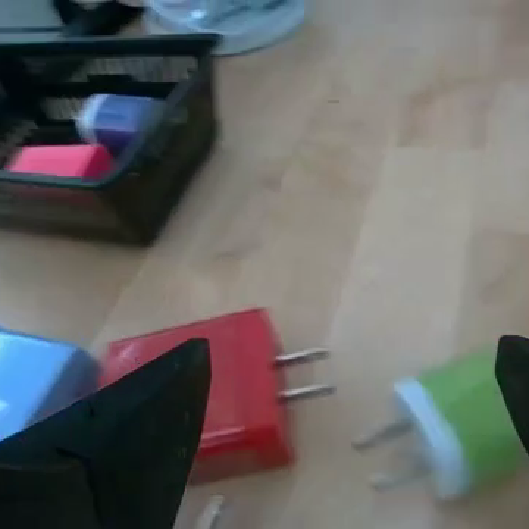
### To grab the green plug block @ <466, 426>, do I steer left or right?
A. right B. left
A

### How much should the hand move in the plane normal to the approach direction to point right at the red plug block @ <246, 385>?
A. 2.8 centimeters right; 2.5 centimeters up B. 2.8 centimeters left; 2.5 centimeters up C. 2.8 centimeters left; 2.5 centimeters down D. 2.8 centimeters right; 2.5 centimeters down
C

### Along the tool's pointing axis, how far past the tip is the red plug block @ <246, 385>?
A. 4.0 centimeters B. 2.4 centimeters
B

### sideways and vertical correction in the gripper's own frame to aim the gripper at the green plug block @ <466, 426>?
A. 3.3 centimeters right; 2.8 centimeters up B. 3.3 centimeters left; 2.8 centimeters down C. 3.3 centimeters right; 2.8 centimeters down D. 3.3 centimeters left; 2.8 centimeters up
C

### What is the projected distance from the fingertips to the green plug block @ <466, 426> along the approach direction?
1.0 centimeters

